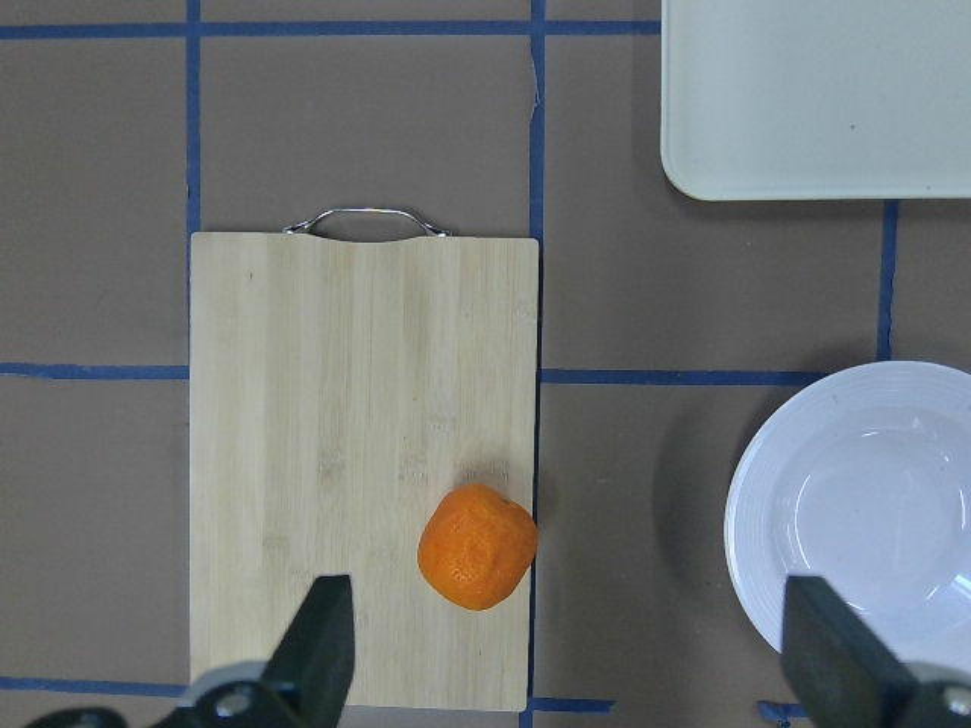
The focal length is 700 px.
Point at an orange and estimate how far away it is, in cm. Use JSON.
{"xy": [478, 546], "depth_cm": 42.8}
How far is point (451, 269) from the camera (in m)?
0.483
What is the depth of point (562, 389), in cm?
49.2
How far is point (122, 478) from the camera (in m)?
0.507
